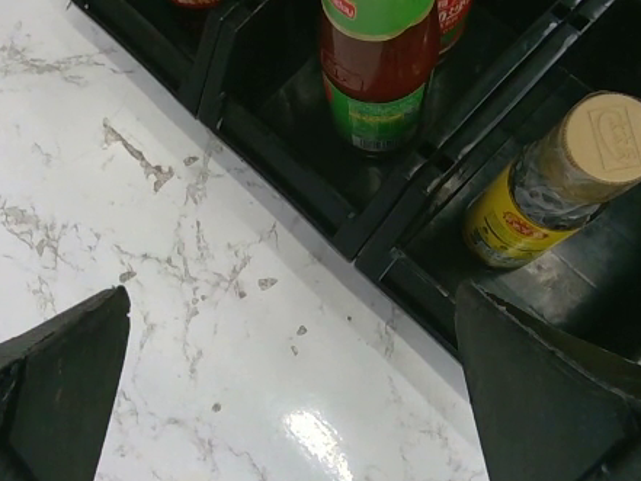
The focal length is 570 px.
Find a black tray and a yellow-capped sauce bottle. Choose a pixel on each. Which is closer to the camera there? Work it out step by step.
Black tray: pixel (631, 281), depth ~ 29.5 cm
Yellow-capped sauce bottle: pixel (609, 143), depth ~ 16.5 cm
Compare the depths: 16.5 < 29.5
Closer: yellow-capped sauce bottle
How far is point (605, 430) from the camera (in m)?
0.08
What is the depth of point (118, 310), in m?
0.14
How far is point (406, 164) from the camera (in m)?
0.25
